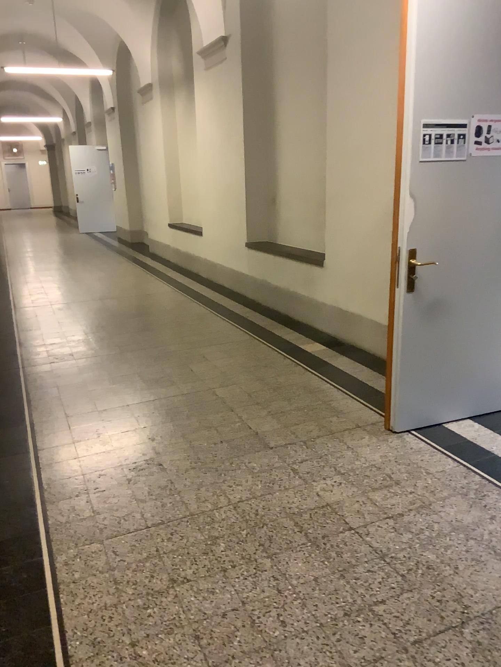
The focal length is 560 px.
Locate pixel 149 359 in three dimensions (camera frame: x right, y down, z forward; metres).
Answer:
(-0.83, 0.28, 4.57)

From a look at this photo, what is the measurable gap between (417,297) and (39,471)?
223 centimetres

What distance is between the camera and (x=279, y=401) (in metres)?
3.77

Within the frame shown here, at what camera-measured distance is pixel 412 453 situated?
301 centimetres

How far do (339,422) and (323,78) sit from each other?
3.15 m

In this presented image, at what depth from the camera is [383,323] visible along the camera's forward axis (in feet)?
14.4

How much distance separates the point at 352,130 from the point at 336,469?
2896 millimetres

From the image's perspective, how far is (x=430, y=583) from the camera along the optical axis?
206 centimetres

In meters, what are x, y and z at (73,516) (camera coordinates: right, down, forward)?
(-0.80, 0.87, 2.53)

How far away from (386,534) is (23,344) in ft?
12.0

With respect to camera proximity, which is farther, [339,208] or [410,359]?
[339,208]

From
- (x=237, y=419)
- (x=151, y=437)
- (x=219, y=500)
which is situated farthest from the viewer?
(x=237, y=419)

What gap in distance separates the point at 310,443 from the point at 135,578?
4.40 ft

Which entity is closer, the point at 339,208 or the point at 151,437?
the point at 151,437

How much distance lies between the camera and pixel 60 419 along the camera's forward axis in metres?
3.52

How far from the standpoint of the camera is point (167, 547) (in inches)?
90.9

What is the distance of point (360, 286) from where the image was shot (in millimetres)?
4703

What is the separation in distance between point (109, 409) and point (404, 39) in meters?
2.76

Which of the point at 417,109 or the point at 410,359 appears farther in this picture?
the point at 410,359

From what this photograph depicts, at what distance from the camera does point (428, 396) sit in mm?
3291

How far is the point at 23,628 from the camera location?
1.92 m

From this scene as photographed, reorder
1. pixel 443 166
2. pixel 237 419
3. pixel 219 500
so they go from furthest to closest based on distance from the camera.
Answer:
pixel 237 419 > pixel 443 166 > pixel 219 500

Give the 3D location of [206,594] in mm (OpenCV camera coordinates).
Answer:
(-160, 992, 2053)
